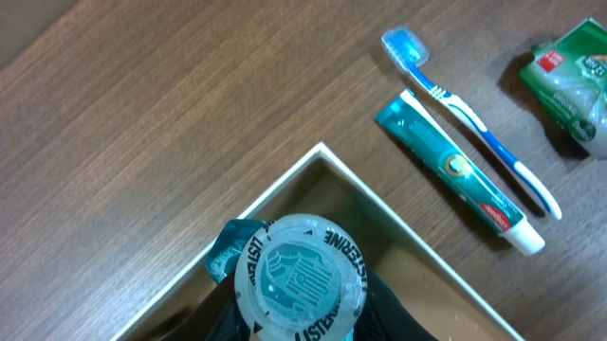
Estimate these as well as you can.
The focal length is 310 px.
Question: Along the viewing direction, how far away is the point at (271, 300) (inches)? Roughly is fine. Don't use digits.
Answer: Three inches

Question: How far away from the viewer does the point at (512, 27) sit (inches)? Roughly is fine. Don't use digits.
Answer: Ten inches

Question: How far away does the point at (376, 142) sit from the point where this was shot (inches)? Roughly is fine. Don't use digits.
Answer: Ten inches

